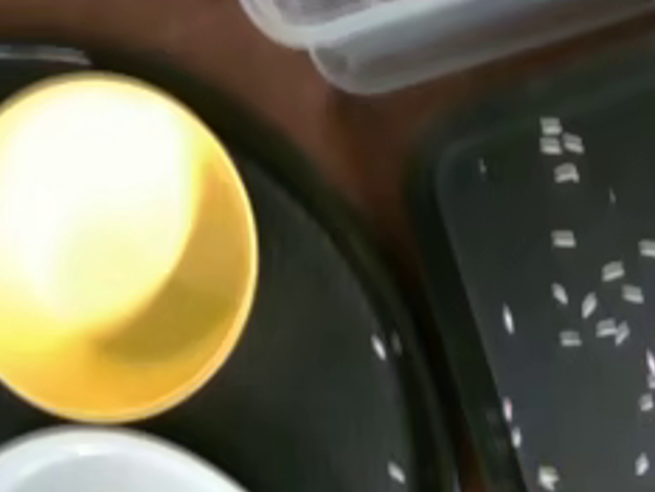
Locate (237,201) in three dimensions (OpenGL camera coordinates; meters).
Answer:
(-0.033, 0.015, -0.324)

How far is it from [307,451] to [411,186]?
0.11 metres

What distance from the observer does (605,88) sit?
0.33 meters

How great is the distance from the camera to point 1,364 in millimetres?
328

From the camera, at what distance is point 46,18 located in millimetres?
369

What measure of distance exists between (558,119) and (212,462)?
18.2 centimetres

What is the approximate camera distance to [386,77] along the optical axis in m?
0.34

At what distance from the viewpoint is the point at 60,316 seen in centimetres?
35.6

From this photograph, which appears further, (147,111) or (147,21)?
(147,21)

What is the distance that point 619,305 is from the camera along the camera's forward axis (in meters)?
0.33

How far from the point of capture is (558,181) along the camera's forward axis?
1.100 feet

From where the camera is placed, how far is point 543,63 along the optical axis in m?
0.34

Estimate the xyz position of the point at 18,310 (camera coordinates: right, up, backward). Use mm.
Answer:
(-121, -25, -345)

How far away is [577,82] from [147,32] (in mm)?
162

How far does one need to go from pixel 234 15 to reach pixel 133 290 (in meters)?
0.11

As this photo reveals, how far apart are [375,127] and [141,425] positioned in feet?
0.49

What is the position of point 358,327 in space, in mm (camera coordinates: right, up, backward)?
(11, -31, -345)

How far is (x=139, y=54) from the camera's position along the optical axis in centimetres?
36.1

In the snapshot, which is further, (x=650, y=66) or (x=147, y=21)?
(x=147, y=21)

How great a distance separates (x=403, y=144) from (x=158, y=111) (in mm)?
90
